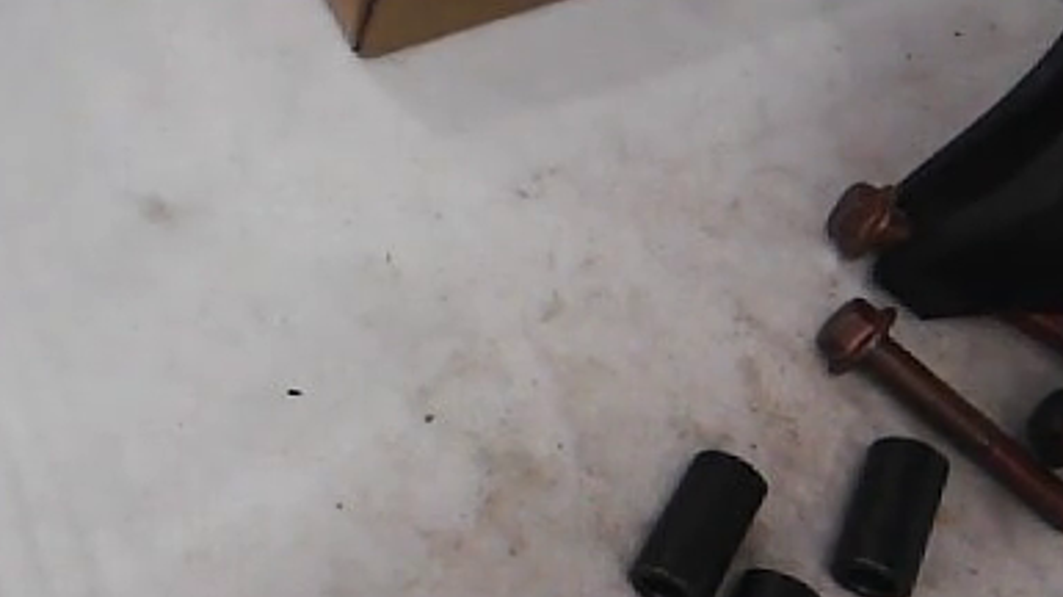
**Question:** How long is the sleeve at pixel (893, 518), measured along its longest visible side? Answer in a sentence.
**Answer:** Judging from the image, the sleeve at pixel (893, 518) is about 1.4 in long.

**Question:** What depth does the camera see the sleeve at pixel (893, 518) at? Answer in a sentence.
**Answer:** Relative to the camera, the sleeve at pixel (893, 518) sits at a depth of 11.8 in.

